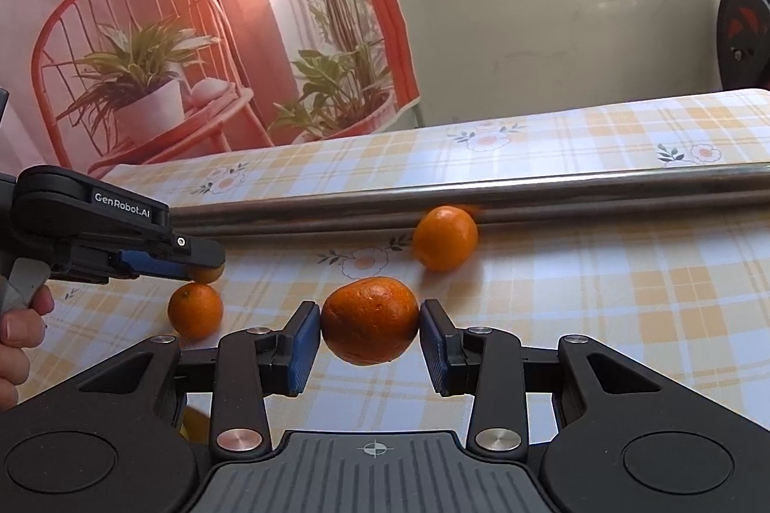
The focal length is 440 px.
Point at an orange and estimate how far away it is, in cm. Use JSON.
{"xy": [369, 321], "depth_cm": 13.3}
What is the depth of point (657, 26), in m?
1.04
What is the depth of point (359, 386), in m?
0.21
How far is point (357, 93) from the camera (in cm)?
108.4
